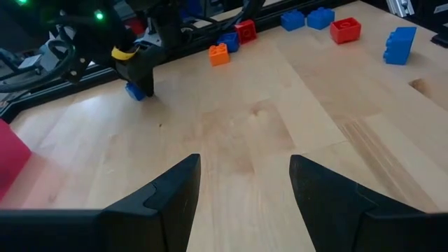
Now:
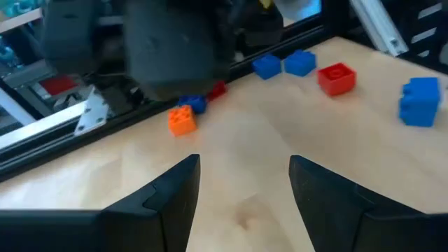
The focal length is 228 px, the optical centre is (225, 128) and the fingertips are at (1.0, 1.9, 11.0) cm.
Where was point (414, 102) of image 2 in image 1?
[394, 44]
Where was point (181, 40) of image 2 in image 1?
out of view
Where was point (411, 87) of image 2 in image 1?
[395, 33]
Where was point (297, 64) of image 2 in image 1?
[318, 19]
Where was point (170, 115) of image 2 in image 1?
[210, 49]
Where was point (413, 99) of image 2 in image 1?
[394, 42]
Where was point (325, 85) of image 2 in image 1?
[334, 34]
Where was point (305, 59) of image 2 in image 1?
[324, 14]
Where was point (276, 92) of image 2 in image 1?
[296, 40]
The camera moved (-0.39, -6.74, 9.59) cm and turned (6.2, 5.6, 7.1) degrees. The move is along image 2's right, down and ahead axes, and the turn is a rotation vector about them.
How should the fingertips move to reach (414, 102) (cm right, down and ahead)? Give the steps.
Same point in image 1: (394, 44)
Lens distortion: small
With the camera's turn undone = (394, 44) rotated by (-6.2, -5.6, -7.1) degrees = (348, 58)
Disparity in x = 348 - 414 = -66 px
Pixels from centre = 348 - 225 = 123 px
Depth = (focal length × move right - pixels from centre × move ahead) / disparity = (228 × (-0.39) - 123 × 9.59) / (-66) = (-88.92 - 1179.57) / (-66) = -1268.49 / (-66) = 19.2 cm
Right of the camera ≈ 16.1 cm
Down from the camera ≈ -2.2 cm
Offset = (right, down, depth) - fingertips = (16.1, -2.2, 19.2) - (1.0, 1.9, 11.0) = (15.1, -4.1, 8.2) cm
Between the fingers? no
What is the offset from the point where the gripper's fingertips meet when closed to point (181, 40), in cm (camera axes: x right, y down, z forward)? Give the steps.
Same point in image 1: out of view, so can't triangulate
Depth ≈ 11.6 cm
Right of the camera = (x - centre x) × depth / focal length = (181 - 225) × 11.6 / 228 = -2.2 cm
Down from the camera = (y - centre y) × depth / focal length = (40 - 128) × 11.6 / 228 = -4.5 cm
Offset = (right, down, depth) - fingertips = (-2.2, -4.5, 11.6) - (1.0, 1.9, 11.0) = (-3.2, -6.4, 0.6) cm
Between the fingers? no
